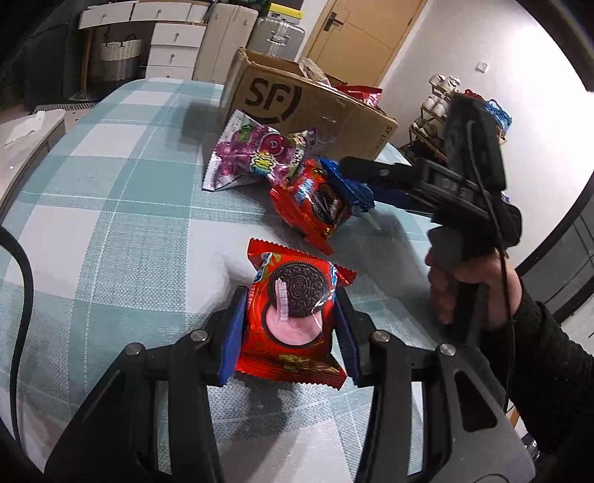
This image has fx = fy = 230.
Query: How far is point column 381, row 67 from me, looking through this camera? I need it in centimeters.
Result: I'd say 231.9 cm.
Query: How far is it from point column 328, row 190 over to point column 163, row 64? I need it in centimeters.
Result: Best guess: 203.5 cm.
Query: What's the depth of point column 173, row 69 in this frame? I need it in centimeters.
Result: It's about 134.9 cm away.
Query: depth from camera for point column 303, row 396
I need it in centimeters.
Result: About 11.7 cm from the camera.
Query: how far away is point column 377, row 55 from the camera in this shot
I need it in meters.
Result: 2.160 m or so.
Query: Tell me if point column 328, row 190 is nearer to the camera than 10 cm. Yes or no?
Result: no
